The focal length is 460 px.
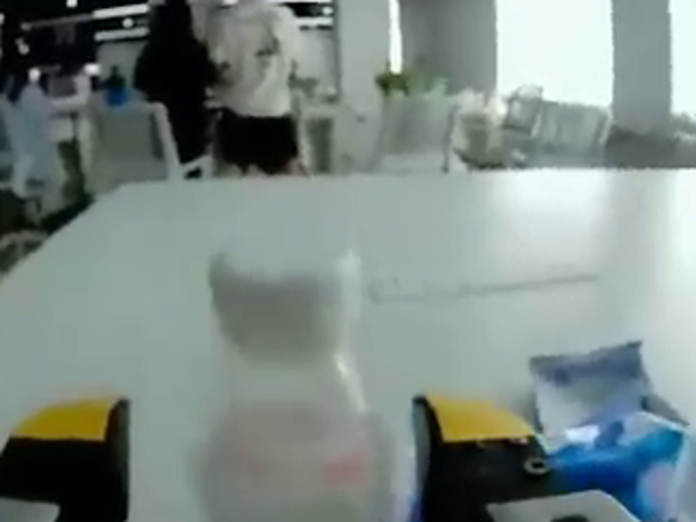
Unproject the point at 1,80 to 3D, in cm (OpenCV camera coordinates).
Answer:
(-199.0, -101.9, 192.5)

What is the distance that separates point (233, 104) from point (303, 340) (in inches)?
100.51

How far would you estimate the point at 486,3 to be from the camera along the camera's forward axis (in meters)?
4.161

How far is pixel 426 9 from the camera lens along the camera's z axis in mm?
5603

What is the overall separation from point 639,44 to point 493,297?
2941mm

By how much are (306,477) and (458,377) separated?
0.855ft

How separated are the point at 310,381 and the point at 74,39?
11.272ft

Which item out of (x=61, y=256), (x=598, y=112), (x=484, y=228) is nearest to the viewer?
(x=61, y=256)

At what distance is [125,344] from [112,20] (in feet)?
18.675

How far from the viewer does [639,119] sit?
2478 millimetres

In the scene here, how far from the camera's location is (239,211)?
745 mm

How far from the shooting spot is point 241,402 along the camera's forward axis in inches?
3.75

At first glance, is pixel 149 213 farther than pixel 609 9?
No

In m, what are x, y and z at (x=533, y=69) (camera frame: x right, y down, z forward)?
(1.757, -1.648, 3.648)

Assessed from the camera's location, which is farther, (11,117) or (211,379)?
(11,117)

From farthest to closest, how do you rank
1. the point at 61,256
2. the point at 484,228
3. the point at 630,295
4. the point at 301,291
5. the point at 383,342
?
the point at 484,228 > the point at 61,256 > the point at 630,295 > the point at 383,342 > the point at 301,291

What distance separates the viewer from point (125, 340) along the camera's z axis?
14.12 inches

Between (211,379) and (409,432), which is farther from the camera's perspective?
(211,379)

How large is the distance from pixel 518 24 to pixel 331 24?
2496 mm

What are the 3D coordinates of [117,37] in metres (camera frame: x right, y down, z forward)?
(-2.700, -2.656, 4.455)

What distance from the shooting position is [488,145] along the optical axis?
121.36 inches

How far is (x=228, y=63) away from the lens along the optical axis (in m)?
2.292

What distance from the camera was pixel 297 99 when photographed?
254.2cm
